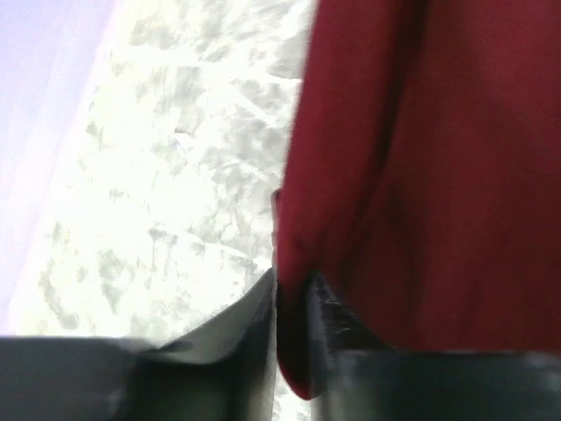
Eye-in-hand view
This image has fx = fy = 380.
### i need the depth for the maroon cloth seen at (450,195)
Give it in meters. Leave out the unit.
0.157

### My fingers vs the maroon cloth: how far apart, left to right (meters)? Leave out the unit. Count left as positive.
-0.064

